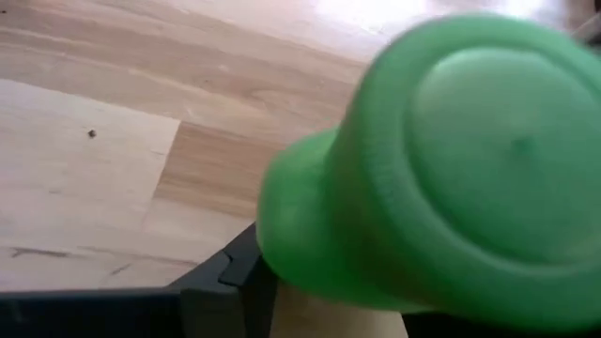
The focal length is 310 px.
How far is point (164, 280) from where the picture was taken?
0.315 feet

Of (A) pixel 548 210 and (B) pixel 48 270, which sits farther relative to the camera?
(B) pixel 48 270

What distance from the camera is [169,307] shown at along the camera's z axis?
0.113 feet

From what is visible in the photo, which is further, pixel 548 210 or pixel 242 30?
pixel 242 30

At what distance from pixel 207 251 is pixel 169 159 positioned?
0.04m

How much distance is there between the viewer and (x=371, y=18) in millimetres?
133

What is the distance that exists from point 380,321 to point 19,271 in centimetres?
11.4

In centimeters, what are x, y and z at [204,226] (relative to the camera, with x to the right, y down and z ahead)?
(-3.4, 1.9, 10.2)

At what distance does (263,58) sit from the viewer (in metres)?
0.12

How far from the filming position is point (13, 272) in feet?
0.30

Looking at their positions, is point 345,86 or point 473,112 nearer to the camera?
point 473,112

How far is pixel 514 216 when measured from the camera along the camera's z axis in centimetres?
4.6

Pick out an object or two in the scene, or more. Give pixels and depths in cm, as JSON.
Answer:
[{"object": "bottle", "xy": [508, 142], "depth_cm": 4.8}]

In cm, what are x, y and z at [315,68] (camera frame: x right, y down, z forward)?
(0.4, -4.1, 12.3)

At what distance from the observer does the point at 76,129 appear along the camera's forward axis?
0.11 m

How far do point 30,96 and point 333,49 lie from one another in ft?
0.37

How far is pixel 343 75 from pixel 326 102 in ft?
0.05

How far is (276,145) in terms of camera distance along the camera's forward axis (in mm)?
112
